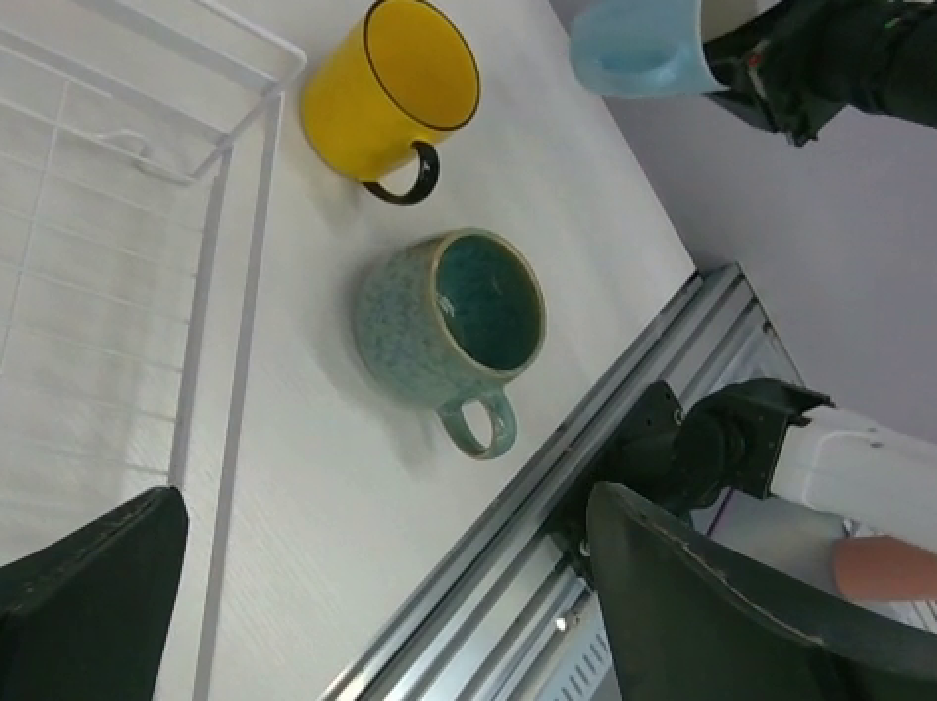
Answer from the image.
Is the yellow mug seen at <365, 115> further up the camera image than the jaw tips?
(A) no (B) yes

B

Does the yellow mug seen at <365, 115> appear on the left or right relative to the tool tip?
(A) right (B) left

B

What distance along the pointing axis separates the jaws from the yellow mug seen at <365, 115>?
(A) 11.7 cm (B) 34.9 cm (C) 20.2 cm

B

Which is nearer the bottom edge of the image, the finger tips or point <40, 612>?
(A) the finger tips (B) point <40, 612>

B

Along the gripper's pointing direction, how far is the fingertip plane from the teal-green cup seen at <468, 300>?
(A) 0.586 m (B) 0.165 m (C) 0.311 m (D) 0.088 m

C

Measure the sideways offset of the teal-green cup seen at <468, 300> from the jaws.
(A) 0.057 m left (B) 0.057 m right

B

